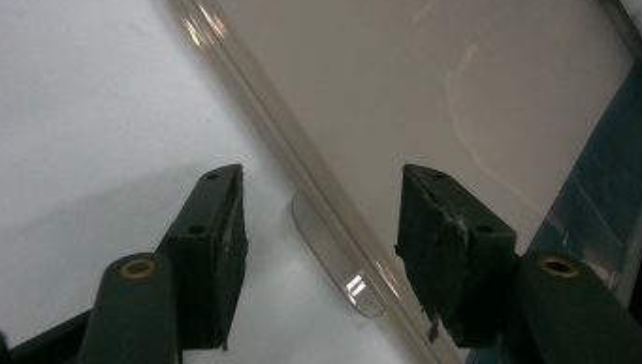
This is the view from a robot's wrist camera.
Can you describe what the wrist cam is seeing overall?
Two dark gripper fingers with worn pads reach in from the bottom of the view. Behind them is a clear plastic item with a straight rim and a rounded tab, running diagonally over a pale surface. A dark bluish area shows along the right side.

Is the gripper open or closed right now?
The gripper is open, with a clear gap between its two fingers.

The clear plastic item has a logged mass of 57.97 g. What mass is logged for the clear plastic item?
57.97 g

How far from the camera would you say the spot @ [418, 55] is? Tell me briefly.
I'd say 178 mm.

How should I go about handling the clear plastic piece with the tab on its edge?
Grip it gently by the protruding tab or rim and avoid squeezing hard, since thin clear plastic can flex or crack.

